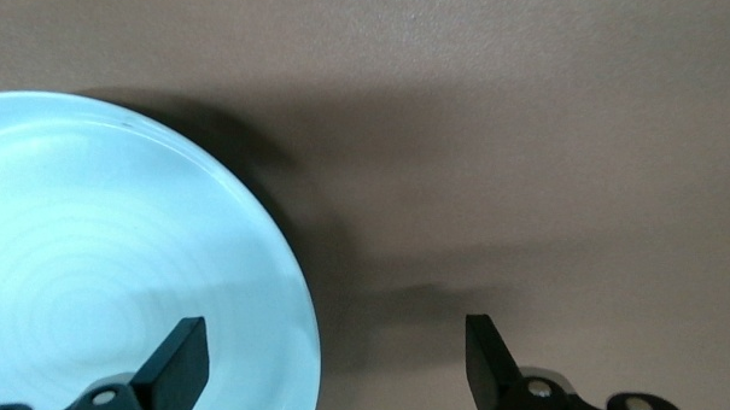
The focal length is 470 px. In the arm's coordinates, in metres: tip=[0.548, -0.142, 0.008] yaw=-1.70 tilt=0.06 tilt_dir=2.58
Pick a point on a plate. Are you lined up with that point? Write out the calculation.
Plate: pixel (118, 233)
Going straight down, the gripper lands at: (339, 307)
Error right in the image ≈ -0.081 m
Error up in the image ≈ 0.031 m
Image right, in the arm's axes = (cos(yaw), sin(yaw)) = (cos(-1.70), sin(-1.70)) = (-0.129, -0.992)
Image up, in the arm's axes = (-sin(yaw), cos(yaw)) = (0.992, -0.129)
Move = error right · image right + error up · image up = -0.081 · (-0.129, -0.992) + 0.031 · (0.992, -0.129) = (0.041, 0.076) m
Target = tip + move = (0.548, -0.142) + (0.041, 0.076) = (0.589, -0.066) m
Distance to move = √(0.041² + 0.076²) = 0.086 m
Lined up (within 0.02 m)? 0.086 ≥ 0.02, so no
